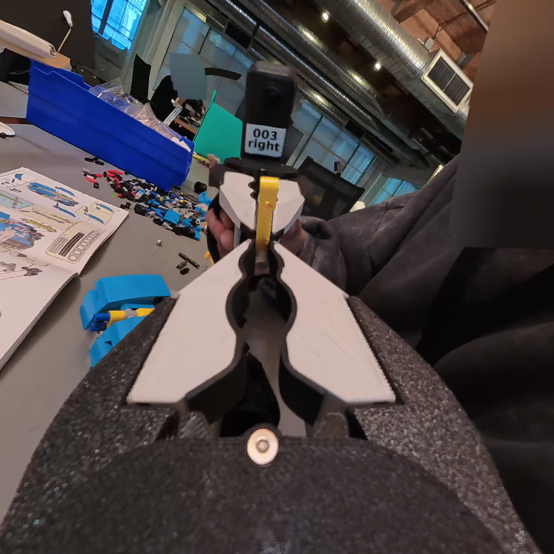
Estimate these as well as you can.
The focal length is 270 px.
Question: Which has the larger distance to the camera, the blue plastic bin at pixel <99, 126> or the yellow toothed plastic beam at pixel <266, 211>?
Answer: The blue plastic bin.

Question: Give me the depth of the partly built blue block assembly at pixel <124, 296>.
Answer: 17.4 centimeters.

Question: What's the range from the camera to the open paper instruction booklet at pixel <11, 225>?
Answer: 22.3 centimeters.

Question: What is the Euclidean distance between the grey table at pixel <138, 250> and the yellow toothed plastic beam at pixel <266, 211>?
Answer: 26.1 centimeters.

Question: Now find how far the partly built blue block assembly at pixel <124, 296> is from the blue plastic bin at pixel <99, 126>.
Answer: 49.1 centimeters.

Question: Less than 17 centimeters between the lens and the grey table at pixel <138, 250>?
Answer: Nope.

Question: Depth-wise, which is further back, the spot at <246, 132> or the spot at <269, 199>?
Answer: The spot at <246, 132>.

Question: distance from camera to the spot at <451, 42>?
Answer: 370.7 centimeters.

